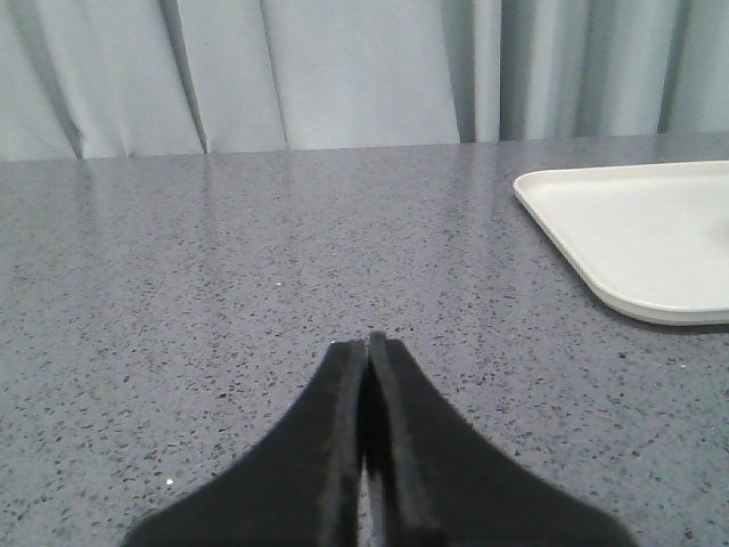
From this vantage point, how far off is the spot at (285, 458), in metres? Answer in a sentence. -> The camera is separated from the spot at (285, 458) by 0.069 meters.
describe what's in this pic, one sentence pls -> A dark, pointed gripper reaches in from the bottom over a speckled grey surface, with a white tray partly in view on the right and a pale pleated curtain behind.
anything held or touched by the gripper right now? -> No, I can't see the gripper holding or touching any object.
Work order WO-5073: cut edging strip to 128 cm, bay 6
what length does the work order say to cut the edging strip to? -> The edging strip should be cut to 128 cm.
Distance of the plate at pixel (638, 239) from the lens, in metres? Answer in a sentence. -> The plate at pixel (638, 239) sits 0.355 meters from the camera.
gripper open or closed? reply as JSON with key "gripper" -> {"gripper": "closed"}
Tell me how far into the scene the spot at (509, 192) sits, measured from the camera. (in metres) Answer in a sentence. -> The depth of the spot at (509, 192) is 0.452 meters.
